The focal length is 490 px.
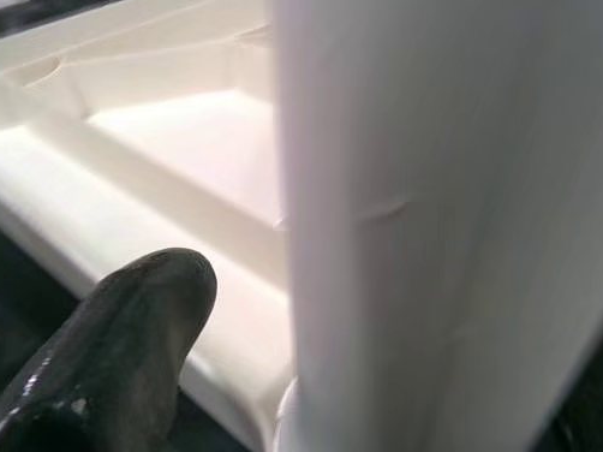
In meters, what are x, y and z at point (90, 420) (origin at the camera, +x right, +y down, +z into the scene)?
(-0.025, 0.023, 0.058)

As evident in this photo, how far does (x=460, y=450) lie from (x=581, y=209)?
0.117 feet

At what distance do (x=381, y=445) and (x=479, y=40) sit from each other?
0.174ft

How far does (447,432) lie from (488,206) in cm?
3.0

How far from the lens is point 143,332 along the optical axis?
0.07m

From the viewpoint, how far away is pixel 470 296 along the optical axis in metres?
0.06

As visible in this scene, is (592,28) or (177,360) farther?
(177,360)

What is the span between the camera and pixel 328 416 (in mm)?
72

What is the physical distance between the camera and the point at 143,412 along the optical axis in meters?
0.07

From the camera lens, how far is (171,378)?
2.91 inches

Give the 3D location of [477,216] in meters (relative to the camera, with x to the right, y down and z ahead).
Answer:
(0.022, -0.001, 0.060)

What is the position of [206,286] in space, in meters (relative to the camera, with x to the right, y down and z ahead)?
(-0.017, 0.011, 0.088)

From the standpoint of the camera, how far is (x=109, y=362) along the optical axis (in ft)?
0.20

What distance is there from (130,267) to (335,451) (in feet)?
0.14

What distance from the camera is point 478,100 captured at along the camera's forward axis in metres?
0.06

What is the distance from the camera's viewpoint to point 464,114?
0.06 metres

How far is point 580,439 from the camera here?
0.07m

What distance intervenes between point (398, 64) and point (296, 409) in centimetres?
5.7

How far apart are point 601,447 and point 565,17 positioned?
0.179ft

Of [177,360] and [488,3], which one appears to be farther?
[177,360]
